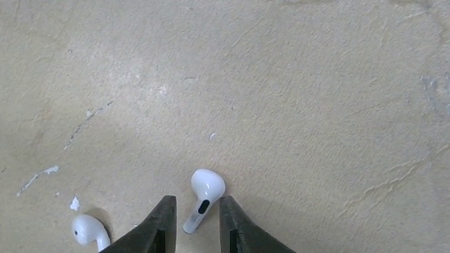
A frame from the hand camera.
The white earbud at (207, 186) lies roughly 1.4 cm from the fingertips.
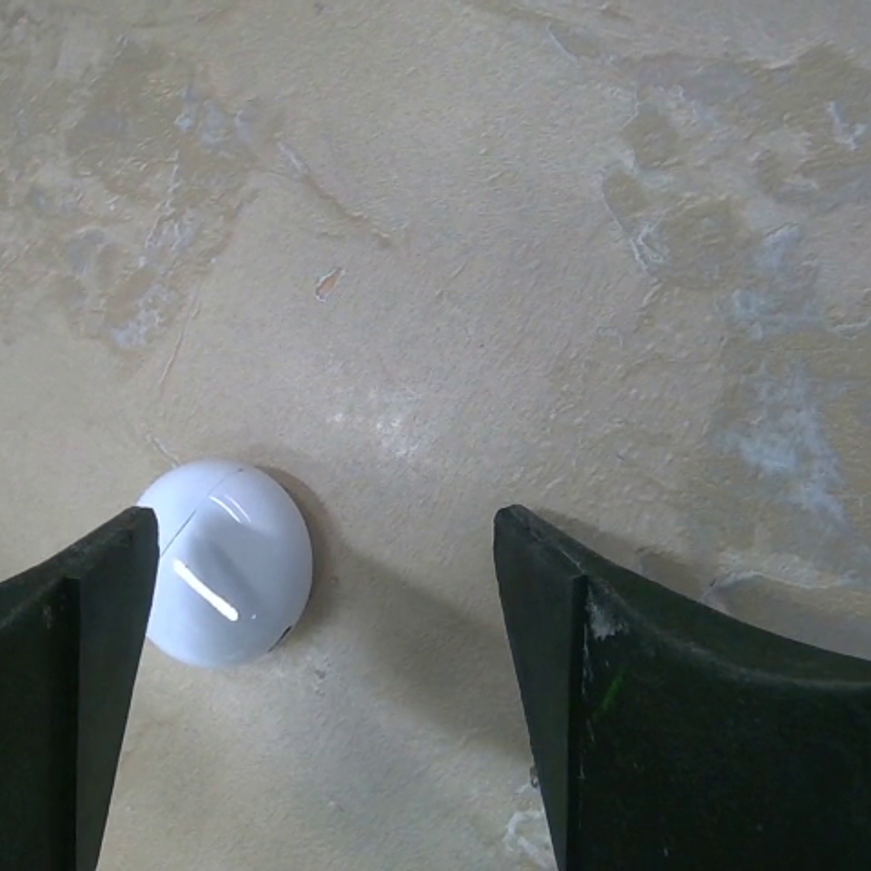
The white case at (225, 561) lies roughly 2.7 cm from the fingertips.
